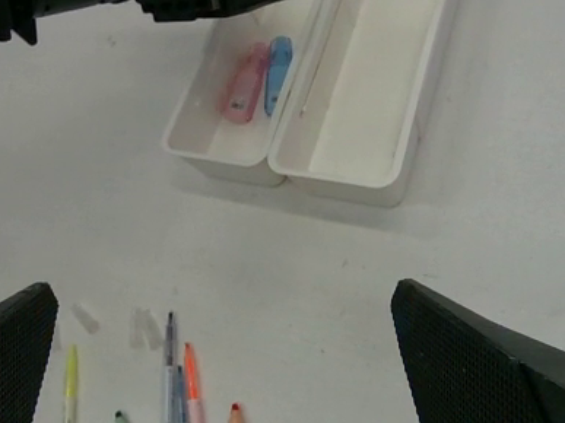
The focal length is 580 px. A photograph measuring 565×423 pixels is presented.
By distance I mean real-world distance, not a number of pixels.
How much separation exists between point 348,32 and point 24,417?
0.459m

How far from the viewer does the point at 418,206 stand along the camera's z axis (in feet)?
1.458

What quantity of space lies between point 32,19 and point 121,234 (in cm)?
23.8

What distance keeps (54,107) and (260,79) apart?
25.0 centimetres

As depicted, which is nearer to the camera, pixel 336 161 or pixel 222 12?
pixel 222 12

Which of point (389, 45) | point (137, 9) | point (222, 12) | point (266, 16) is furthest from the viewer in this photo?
point (137, 9)

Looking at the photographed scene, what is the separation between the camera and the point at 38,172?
58.7 centimetres

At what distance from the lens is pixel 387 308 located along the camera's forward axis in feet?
1.378

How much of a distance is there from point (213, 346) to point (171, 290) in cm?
6.4

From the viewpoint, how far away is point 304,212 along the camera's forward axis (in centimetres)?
47.2

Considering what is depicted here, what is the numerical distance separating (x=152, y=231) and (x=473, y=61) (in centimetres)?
30.7

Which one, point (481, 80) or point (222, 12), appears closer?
point (222, 12)

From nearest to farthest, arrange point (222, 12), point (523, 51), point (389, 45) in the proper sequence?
point (222, 12), point (523, 51), point (389, 45)

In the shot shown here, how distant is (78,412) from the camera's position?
1.508 feet

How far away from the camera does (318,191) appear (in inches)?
17.87

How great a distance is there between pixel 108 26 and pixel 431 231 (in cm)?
43.8

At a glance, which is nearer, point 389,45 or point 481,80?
point 481,80

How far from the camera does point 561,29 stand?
1.535 feet

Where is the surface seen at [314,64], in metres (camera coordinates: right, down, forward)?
(0.025, -0.117, 0.463)

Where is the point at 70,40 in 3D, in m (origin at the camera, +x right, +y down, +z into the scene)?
(-0.250, -0.203, 0.658)

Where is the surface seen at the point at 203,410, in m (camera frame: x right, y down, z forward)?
(-0.060, 0.150, 0.429)

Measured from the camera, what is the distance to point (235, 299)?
18.07 inches

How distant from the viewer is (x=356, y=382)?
1.328 ft
